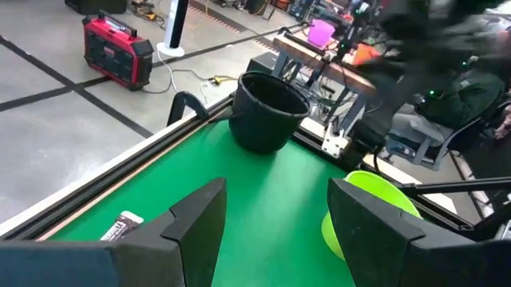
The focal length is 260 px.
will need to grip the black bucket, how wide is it My estimate is 154 millimeters.
